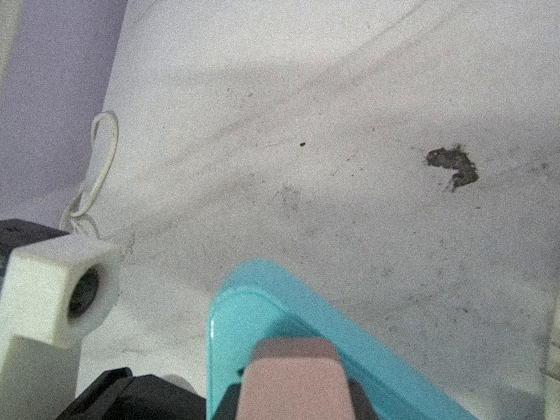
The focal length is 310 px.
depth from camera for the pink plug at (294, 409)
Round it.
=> 6 centimeters
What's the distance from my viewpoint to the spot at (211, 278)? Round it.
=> 30 centimeters
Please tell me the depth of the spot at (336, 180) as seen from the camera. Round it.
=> 24 centimeters
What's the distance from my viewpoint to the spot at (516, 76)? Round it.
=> 18 centimeters
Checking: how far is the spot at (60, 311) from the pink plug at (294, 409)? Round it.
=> 9 centimeters
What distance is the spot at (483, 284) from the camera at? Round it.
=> 17 centimeters
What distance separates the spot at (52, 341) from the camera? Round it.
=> 10 centimeters
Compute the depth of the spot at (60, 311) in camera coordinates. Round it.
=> 10 centimeters
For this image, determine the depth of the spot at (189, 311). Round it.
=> 31 centimeters
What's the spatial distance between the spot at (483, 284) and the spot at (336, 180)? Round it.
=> 11 centimeters
